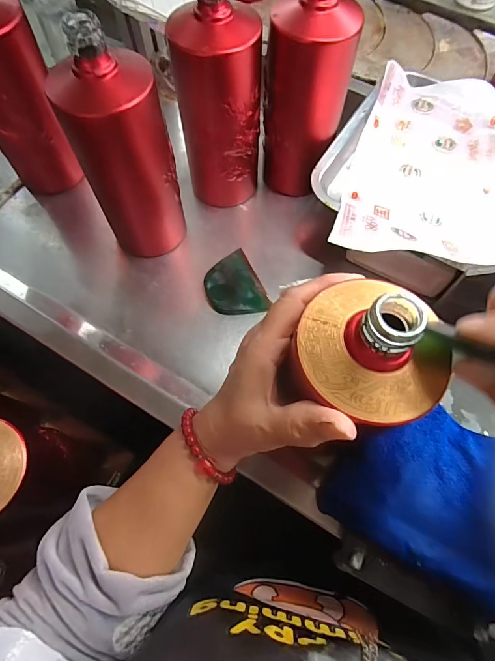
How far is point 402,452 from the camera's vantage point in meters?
0.292

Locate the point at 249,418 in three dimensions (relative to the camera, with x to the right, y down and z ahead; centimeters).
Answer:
(0.1, 5.2, 21.9)

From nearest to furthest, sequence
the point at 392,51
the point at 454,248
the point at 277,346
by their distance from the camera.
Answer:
the point at 277,346 < the point at 454,248 < the point at 392,51

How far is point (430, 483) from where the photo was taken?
0.296 meters

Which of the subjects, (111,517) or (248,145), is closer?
(111,517)

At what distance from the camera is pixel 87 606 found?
0.238 metres

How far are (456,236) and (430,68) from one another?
0.315 m

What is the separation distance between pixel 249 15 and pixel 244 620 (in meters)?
0.450

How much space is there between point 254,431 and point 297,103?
32.7 centimetres

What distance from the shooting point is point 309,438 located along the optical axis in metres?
0.190

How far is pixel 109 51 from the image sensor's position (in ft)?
0.901

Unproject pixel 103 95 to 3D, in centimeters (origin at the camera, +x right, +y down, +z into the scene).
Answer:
(-11.0, -17.9, 28.5)

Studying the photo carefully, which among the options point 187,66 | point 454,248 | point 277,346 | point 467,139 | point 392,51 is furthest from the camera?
point 392,51

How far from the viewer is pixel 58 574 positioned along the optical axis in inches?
9.58

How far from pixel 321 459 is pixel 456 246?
0.247 metres

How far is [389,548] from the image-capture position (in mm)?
279

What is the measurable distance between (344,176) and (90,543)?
40.6 centimetres

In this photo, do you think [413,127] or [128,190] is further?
[413,127]

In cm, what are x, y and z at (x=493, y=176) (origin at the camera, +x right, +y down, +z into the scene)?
(27.6, -17.3, 41.8)

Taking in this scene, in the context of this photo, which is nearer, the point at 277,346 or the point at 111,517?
the point at 277,346

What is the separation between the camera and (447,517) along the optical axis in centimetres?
28.6

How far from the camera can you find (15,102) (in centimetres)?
36.4

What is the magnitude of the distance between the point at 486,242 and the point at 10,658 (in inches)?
19.55
